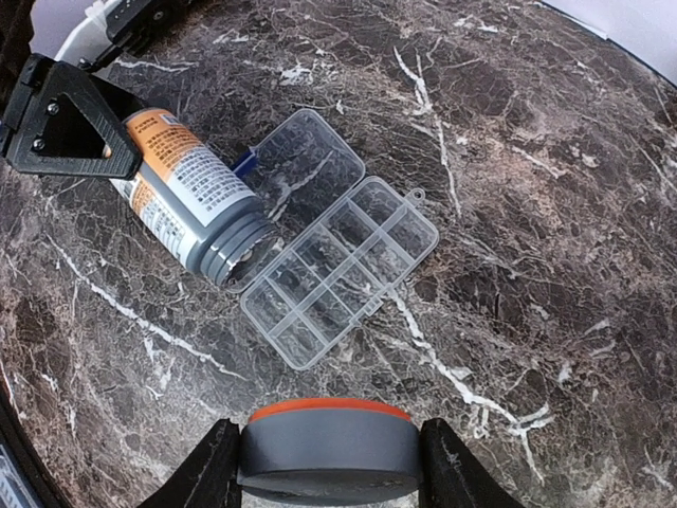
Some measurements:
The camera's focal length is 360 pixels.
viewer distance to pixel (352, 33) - 302mm
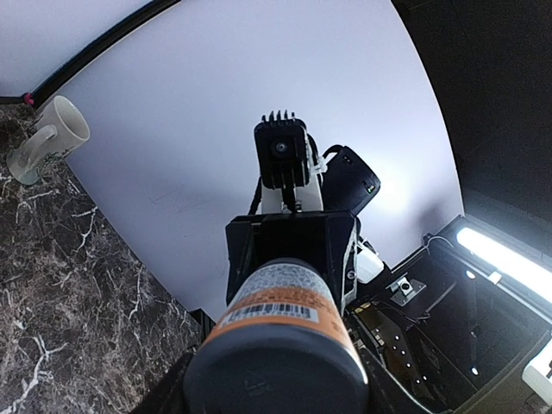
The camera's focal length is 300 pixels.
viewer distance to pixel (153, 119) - 634mm
